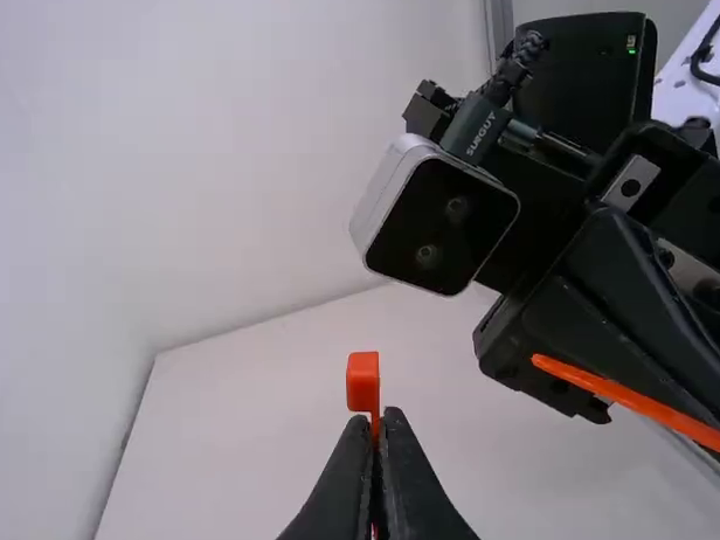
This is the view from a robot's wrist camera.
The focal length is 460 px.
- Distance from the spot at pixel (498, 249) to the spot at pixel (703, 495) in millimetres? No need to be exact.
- 450 mm
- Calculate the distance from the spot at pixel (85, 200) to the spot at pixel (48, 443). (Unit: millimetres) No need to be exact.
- 415 mm
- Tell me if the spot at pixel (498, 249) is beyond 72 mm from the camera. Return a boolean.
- true
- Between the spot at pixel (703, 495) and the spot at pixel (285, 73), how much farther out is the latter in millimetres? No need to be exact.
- 350 mm
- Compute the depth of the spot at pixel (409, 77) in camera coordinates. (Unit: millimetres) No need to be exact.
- 821 mm
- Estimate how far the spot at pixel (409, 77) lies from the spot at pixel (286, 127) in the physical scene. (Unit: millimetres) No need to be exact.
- 240 mm
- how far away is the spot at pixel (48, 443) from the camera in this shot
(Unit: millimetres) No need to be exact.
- 569 mm
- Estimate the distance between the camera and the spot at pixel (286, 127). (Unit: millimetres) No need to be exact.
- 817 mm
